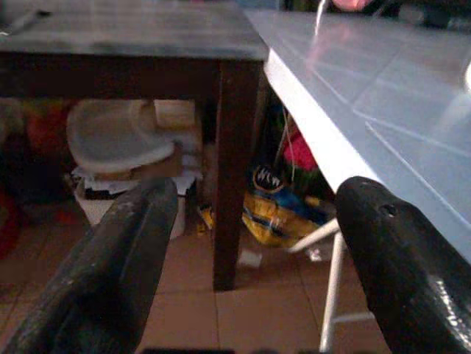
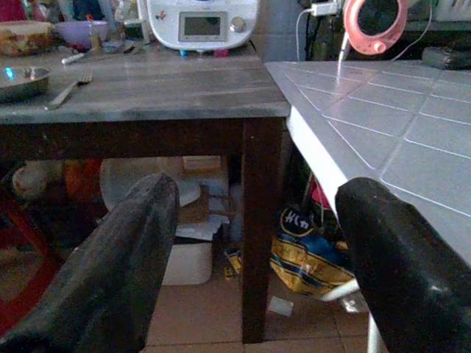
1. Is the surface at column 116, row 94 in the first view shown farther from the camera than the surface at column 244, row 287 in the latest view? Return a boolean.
false
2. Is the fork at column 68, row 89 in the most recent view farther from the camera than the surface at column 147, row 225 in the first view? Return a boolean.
true
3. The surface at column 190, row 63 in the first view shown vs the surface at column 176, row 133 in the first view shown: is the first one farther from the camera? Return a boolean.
false
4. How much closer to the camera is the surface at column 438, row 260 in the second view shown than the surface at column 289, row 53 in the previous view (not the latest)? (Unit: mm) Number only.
347
